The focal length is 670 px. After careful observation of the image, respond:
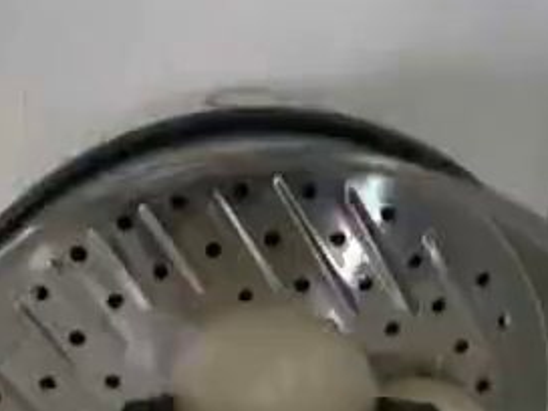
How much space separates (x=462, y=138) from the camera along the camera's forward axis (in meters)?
0.452

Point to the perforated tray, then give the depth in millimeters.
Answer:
(200, 262), 277 millimeters

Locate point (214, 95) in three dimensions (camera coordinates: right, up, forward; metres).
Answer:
(-0.036, 0.066, 0.411)

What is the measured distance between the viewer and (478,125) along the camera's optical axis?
45.2cm

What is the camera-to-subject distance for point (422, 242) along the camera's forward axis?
281 mm

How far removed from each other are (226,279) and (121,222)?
0.162 feet

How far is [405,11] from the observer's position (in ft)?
1.387

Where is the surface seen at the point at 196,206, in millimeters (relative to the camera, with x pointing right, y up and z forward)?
(-31, -1, 269)

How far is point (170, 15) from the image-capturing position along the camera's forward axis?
393 mm

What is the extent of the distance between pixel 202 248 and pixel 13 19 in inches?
7.73

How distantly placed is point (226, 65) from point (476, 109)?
16.7cm

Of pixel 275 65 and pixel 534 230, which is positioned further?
pixel 275 65

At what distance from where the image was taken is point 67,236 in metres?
0.263

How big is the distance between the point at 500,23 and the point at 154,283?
290 millimetres

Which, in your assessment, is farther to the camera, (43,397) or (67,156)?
(67,156)

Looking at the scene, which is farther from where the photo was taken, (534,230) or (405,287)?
(405,287)

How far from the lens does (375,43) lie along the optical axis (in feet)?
1.392

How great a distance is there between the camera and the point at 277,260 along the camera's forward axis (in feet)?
0.916
